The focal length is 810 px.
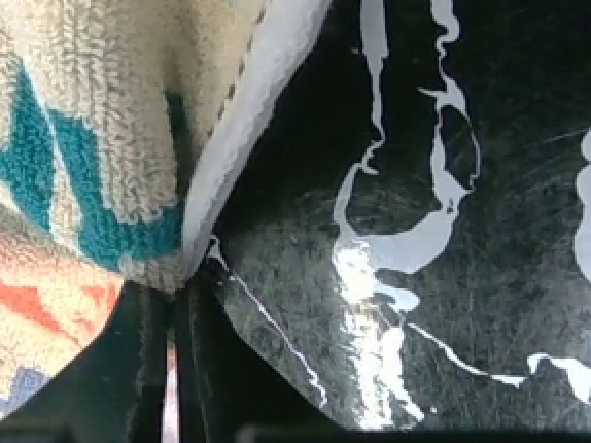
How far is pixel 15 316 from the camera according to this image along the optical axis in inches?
7.27

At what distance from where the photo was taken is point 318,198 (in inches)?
5.55

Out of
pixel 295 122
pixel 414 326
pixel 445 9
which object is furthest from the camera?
pixel 414 326

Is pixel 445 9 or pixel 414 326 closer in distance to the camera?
pixel 445 9

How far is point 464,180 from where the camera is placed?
0.129 m

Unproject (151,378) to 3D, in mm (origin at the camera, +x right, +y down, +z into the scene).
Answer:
(-17, 18, 93)

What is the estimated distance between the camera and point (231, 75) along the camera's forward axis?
12.0 centimetres

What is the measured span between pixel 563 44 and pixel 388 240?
0.149ft

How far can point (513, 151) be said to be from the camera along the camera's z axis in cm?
12.3

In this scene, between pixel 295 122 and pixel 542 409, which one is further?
pixel 542 409

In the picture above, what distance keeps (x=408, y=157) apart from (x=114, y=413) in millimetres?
66

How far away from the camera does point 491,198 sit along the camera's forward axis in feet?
0.425

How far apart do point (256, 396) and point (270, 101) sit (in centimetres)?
5.0

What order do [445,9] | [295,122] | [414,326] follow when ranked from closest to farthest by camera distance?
[445,9], [295,122], [414,326]

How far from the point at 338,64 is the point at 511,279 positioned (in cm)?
4.6

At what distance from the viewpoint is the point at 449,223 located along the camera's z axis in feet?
0.443

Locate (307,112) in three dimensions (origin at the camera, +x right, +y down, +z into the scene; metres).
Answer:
(0.002, -0.018, 0.130)

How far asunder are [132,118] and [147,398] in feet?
0.159

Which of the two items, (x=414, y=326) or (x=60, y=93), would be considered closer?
(x=60, y=93)

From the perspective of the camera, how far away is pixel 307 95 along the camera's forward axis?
0.128m

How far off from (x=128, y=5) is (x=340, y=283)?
66mm

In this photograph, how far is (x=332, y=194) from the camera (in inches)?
5.48

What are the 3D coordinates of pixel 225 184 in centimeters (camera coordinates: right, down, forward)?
(-1.2, -0.6, 13.1)
